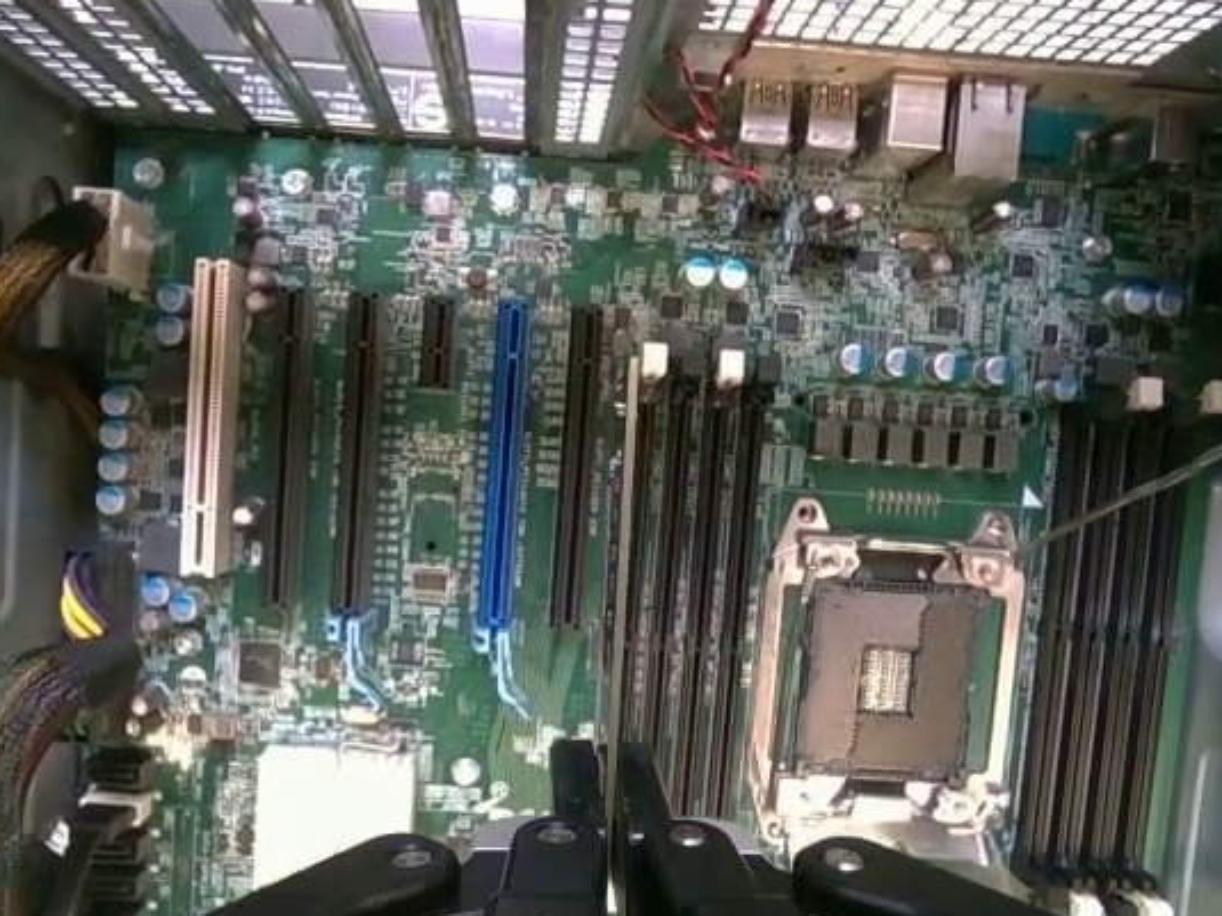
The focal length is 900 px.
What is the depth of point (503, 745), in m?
0.262
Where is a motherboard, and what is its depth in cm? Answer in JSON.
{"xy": [501, 453], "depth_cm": 25.0}
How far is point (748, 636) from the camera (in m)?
0.261
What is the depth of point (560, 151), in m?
0.249
